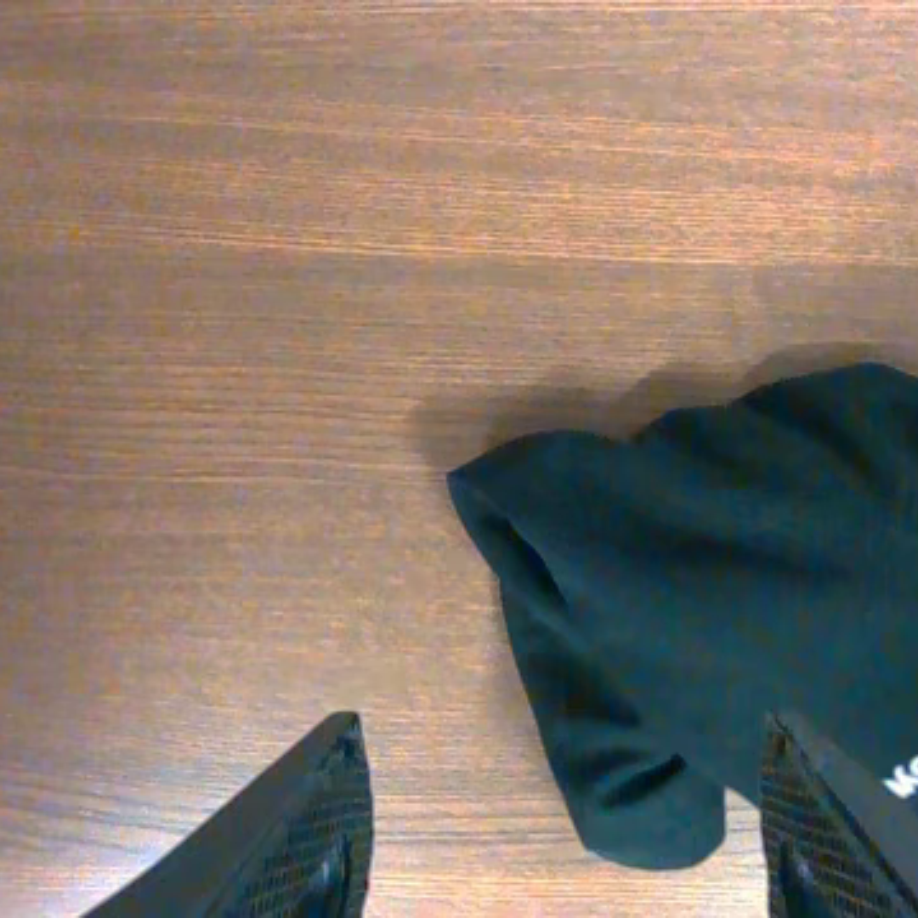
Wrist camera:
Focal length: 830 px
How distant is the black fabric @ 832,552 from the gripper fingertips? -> roughly 24.5 centimetres
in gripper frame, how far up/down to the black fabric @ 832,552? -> down 10.0 centimetres
